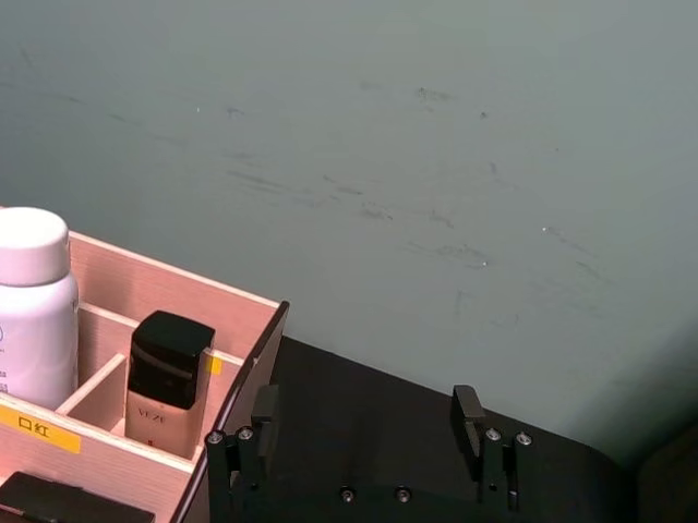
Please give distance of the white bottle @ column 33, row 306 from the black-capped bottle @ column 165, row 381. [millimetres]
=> 73 mm
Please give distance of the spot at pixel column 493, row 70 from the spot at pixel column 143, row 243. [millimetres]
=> 404 mm
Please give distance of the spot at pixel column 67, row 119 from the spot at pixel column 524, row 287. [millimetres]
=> 500 mm
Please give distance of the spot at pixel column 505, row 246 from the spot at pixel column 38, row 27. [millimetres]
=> 497 mm
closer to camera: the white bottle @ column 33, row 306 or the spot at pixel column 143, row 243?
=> The white bottle @ column 33, row 306
